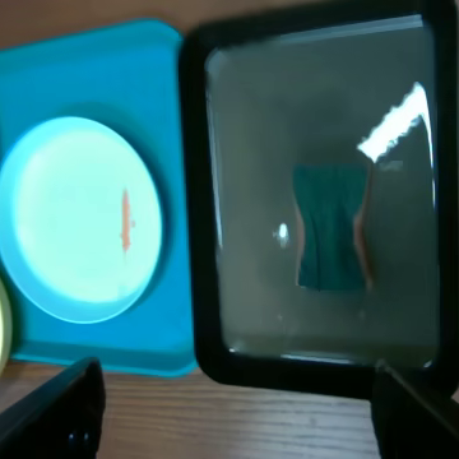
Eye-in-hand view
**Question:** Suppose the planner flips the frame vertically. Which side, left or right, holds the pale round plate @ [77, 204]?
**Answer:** left

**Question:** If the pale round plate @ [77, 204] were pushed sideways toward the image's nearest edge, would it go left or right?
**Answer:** left

